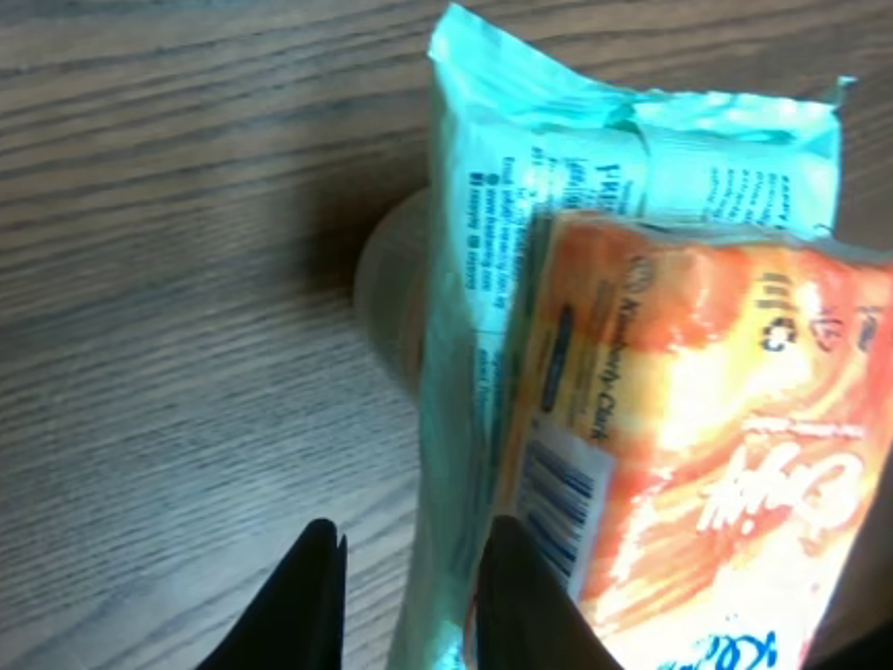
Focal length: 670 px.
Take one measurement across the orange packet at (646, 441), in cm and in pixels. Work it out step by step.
True size ≈ 5.5 cm
Endpoints: (510, 411), (873, 492)
Size in the image = √((873 − 510)² + (492 − 411)²) = 372 px
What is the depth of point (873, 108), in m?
0.250
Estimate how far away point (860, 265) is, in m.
0.087
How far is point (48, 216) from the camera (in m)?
0.171
